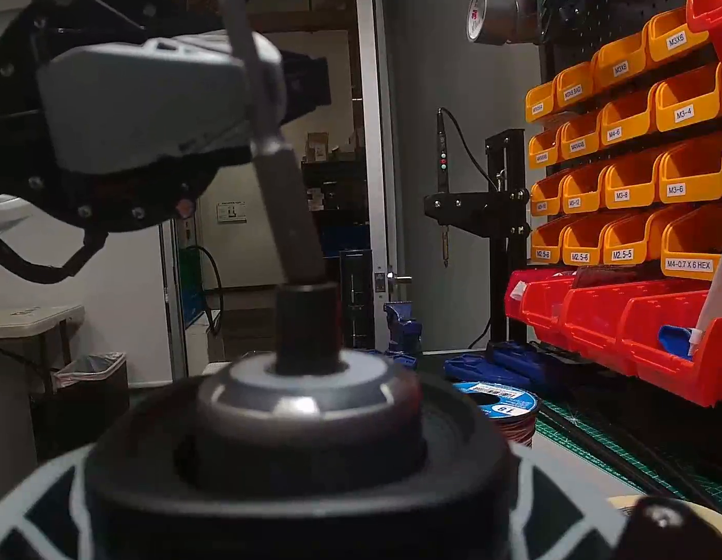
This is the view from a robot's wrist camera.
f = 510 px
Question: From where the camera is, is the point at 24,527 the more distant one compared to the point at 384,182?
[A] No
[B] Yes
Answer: [A] No

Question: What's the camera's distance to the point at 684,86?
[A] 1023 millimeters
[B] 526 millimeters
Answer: [B] 526 millimeters

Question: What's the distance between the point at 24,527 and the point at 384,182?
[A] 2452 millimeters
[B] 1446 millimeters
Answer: [B] 1446 millimeters

